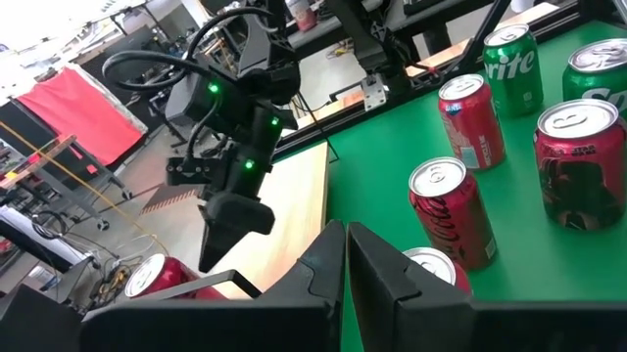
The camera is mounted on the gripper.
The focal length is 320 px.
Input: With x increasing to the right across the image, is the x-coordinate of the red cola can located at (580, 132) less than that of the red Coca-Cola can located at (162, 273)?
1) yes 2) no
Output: 2) no
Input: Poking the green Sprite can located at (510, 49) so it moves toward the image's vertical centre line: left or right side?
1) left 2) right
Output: 2) right
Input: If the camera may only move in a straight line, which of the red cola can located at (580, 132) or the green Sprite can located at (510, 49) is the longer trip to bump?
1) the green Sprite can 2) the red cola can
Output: 1) the green Sprite can
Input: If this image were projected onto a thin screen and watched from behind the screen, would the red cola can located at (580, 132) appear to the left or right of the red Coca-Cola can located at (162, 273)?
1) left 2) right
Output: 1) left
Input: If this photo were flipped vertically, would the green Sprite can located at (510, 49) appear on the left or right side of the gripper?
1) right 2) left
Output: 1) right
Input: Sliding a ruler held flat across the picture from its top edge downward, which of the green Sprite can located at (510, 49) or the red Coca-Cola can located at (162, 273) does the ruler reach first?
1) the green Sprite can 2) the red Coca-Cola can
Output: 1) the green Sprite can
